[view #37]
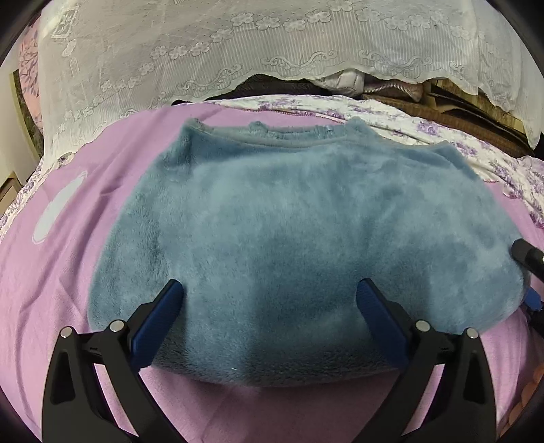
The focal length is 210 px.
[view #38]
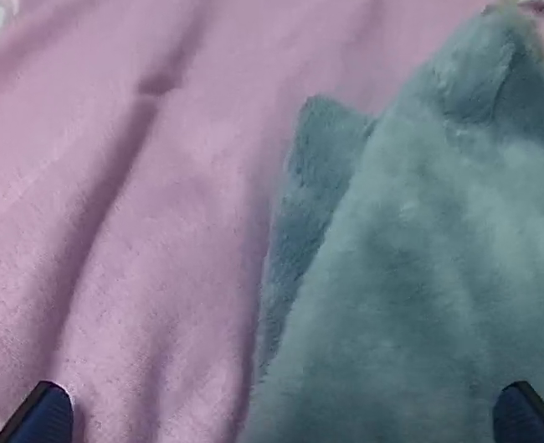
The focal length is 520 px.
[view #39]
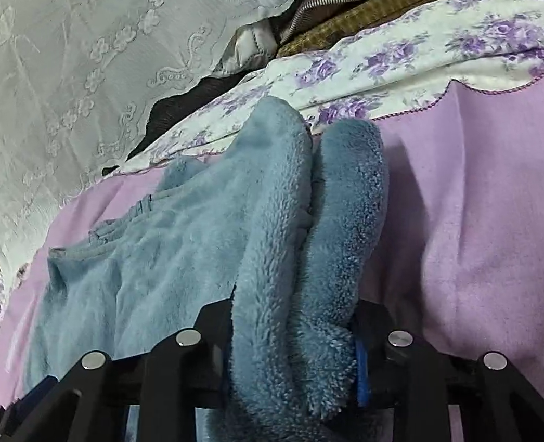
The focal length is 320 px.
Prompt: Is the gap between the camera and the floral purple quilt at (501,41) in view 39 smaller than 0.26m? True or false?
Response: True

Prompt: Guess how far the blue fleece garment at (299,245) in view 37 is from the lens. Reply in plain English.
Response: Its depth is about 0.122m.

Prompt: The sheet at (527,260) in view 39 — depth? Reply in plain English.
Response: Its depth is about 0.096m.

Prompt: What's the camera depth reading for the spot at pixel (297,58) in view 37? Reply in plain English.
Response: Roughly 0.365m.

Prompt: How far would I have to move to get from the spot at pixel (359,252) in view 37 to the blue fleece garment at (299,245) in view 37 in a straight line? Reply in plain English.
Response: Estimated: 0.036m.

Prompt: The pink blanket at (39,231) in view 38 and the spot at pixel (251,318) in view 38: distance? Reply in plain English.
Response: It comes to 0.070m.

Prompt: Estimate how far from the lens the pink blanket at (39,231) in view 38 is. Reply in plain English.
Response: Roughly 0.148m.

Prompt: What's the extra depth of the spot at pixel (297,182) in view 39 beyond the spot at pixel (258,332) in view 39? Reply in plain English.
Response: Around 0.030m, I think.

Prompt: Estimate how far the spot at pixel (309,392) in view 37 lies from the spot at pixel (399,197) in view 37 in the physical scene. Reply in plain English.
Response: It's about 0.138m.

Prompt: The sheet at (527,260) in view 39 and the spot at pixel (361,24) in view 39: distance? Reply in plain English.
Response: About 0.379m.

